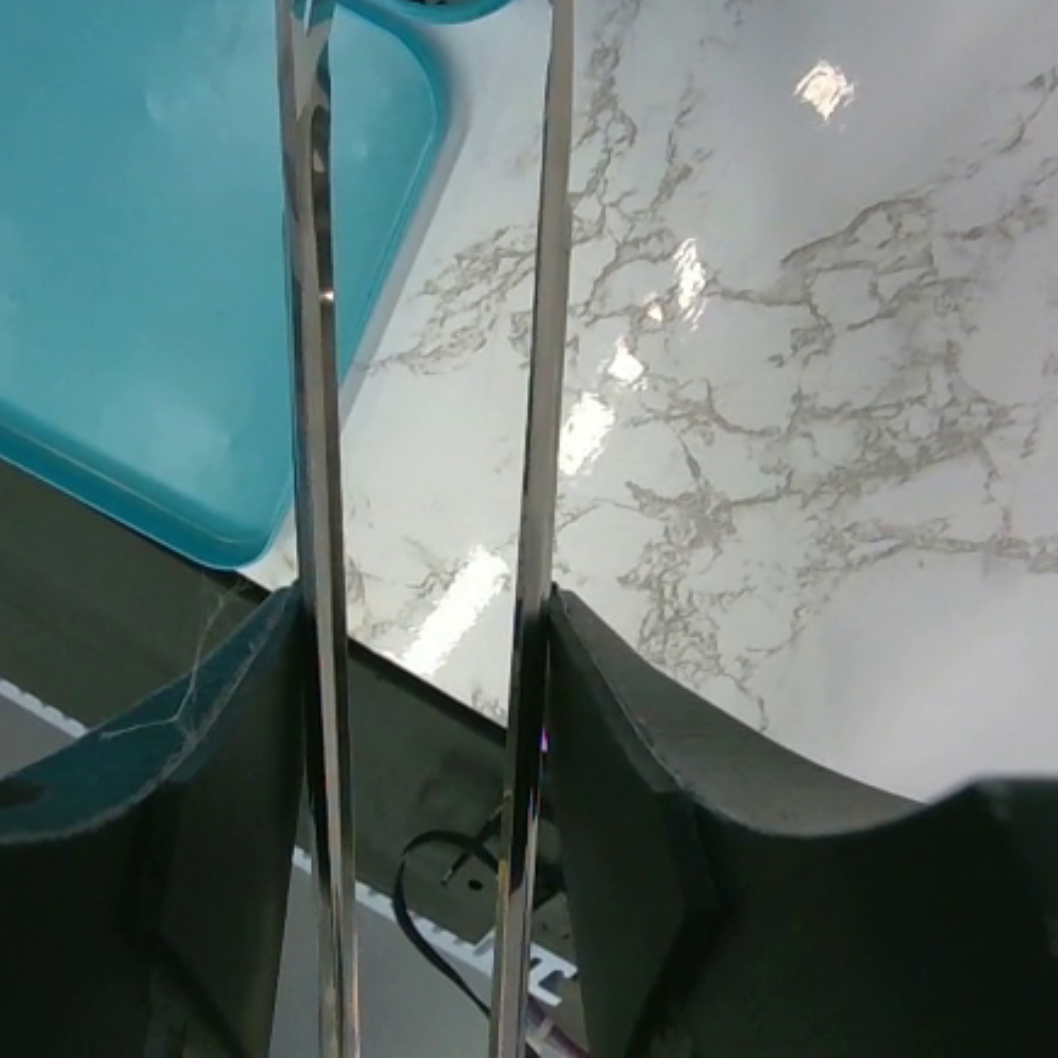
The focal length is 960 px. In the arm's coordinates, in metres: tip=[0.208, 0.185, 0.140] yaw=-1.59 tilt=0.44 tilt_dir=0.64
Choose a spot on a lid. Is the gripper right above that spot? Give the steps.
Lid: at (37, 183)
Where the gripper would land: (559, 321)
Error right in the picture ≈ -0.158 m
Error up in the picture ≈ 0.028 m
Picture right, in the arm's axes = (cos(yaw), sin(yaw)) = (cos(-1.59), sin(-1.59)) = (-0.019, -1.000)
Picture up, in the arm's axes = (-sin(yaw), cos(yaw)) = (1.000, -0.019)
Move = error right · picture right + error up · picture up = -0.158 · (-0.019, -1.000) + 0.028 · (1.000, -0.019) = (0.031, 0.157) m
Goal = tip + move = (0.208, 0.185) + (0.031, 0.157) = (0.239, 0.342) m
Length of the move = √(0.031² + 0.157²) = 0.160 m
Lined up (within 0.02 m)? 0.160 ≥ 0.02, so no
